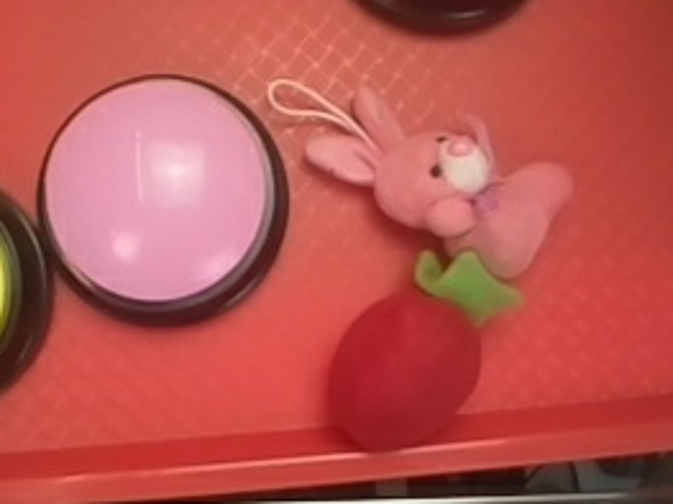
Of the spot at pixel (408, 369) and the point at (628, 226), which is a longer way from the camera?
point at (628, 226)
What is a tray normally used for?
Holding or carrying things
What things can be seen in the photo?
A red tray holds a pink plush bunny with a loop, a red strawberry-like toy with a green top, a round pink button with a black rim, and parts of two other black-rimmed round objects, one of them yellow-green.
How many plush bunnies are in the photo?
One bunny
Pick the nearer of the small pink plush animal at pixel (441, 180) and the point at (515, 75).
small pink plush animal at pixel (441, 180)
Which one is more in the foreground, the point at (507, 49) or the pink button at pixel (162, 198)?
pink button at pixel (162, 198)
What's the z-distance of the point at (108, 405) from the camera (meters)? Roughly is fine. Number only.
0.29
